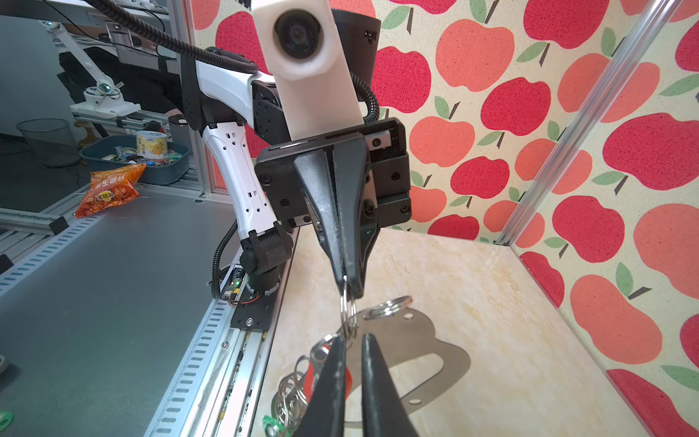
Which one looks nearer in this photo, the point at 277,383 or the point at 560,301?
the point at 277,383

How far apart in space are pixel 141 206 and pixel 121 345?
377 mm

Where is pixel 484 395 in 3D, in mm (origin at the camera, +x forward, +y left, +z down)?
(446, -239, 320)

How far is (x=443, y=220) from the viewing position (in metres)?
0.856

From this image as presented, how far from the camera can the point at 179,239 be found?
1.929 ft

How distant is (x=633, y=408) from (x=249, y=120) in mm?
861

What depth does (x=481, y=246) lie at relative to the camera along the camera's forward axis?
80.8cm

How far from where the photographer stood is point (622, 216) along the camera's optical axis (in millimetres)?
570

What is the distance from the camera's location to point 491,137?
70.6cm

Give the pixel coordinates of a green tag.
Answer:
(270, 421)

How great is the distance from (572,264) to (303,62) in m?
0.848

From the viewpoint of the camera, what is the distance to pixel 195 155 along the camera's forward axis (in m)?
0.678

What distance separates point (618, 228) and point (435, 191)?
16.89 inches

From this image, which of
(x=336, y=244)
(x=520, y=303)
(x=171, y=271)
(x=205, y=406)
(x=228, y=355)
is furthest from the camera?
(x=520, y=303)

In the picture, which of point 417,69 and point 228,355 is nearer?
point 228,355

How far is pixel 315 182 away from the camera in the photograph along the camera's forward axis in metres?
0.135

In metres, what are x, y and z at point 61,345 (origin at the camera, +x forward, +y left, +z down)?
(0.384, 0.457, 0.201)

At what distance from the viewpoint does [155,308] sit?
1.487 ft
